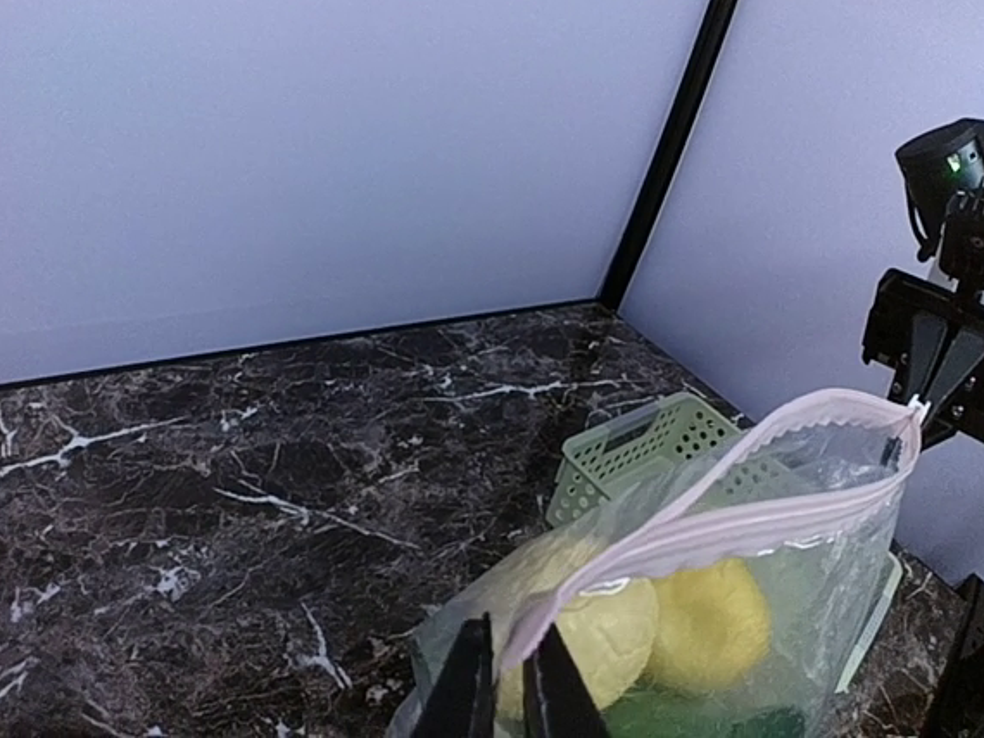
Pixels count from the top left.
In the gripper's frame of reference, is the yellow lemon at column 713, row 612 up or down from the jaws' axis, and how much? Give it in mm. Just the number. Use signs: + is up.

-119

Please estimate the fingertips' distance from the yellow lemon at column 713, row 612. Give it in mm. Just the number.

178

